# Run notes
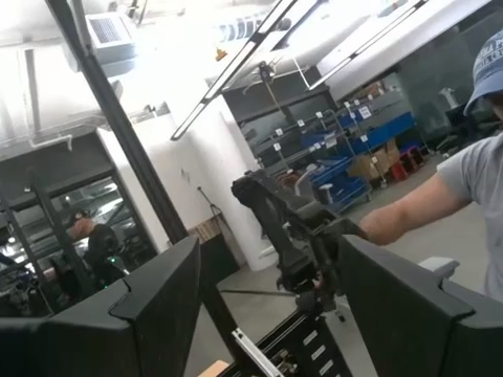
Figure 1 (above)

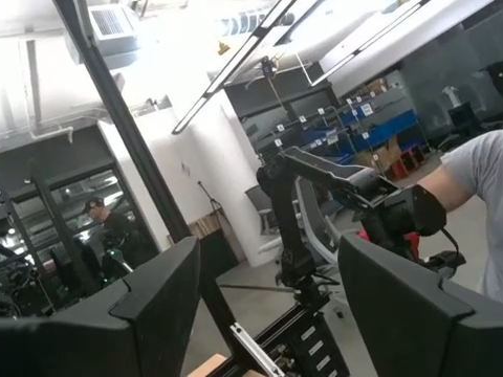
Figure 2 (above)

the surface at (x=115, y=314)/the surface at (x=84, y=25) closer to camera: the surface at (x=115, y=314)
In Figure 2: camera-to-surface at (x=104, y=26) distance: 237 centimeters
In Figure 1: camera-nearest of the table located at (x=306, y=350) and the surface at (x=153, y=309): the surface at (x=153, y=309)
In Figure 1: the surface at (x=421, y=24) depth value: 432 centimeters
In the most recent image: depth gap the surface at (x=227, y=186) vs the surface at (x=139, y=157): 356 centimeters
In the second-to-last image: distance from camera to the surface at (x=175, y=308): 8 centimeters
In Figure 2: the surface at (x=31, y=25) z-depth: 254 centimeters
